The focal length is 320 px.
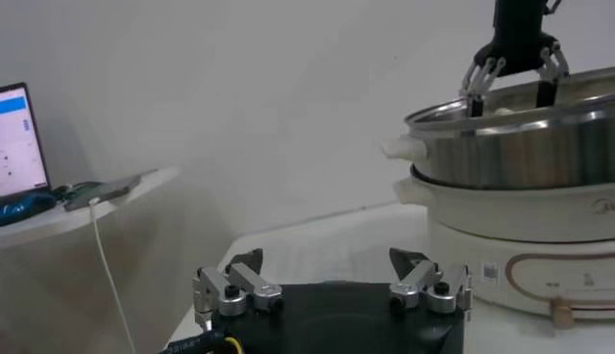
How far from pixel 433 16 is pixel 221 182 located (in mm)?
600

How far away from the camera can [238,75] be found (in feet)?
2.320

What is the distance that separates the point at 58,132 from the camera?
764 mm

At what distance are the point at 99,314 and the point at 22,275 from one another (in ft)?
0.748

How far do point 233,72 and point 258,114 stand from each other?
0.108 m

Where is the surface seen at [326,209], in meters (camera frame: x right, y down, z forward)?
(0.038, 0.071, 0.776)

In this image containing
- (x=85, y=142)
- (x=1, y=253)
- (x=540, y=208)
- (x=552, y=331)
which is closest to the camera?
(x=540, y=208)

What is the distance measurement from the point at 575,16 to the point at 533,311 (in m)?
0.640

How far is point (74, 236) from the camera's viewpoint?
81.8 centimetres

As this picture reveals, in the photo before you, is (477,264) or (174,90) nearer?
(477,264)

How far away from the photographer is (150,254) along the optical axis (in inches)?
32.56

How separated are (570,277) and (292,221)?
0.573 meters

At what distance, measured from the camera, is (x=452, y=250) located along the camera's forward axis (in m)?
0.378

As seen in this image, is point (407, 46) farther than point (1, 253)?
No

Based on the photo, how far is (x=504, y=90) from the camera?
1.647ft

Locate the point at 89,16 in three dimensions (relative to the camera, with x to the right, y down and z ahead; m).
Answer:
(-0.491, -0.362, 0.694)

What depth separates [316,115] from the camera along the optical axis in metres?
0.720

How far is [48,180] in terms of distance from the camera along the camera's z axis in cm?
68.3

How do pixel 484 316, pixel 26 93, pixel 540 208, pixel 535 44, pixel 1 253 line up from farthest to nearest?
pixel 1 253
pixel 26 93
pixel 535 44
pixel 484 316
pixel 540 208

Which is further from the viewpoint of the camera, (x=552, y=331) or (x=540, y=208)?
(x=552, y=331)

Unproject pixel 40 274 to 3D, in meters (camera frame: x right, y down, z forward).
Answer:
(-0.738, 0.258, 0.854)

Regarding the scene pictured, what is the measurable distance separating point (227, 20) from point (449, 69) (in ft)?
1.615

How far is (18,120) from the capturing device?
2.194 ft
